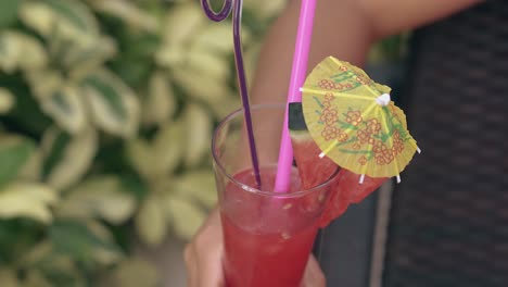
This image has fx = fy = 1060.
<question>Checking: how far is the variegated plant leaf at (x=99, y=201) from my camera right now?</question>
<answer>Approximately 50.9 in</answer>
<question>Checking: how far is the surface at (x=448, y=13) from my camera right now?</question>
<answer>Approximately 36.1 in</answer>
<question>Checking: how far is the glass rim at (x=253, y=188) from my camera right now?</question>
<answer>Approximately 25.2 in</answer>
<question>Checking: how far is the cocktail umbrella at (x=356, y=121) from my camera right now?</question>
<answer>Approximately 22.5 in</answer>
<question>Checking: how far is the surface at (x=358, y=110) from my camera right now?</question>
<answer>Approximately 22.6 in</answer>
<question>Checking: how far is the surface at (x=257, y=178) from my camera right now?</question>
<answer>Approximately 26.0 in</answer>
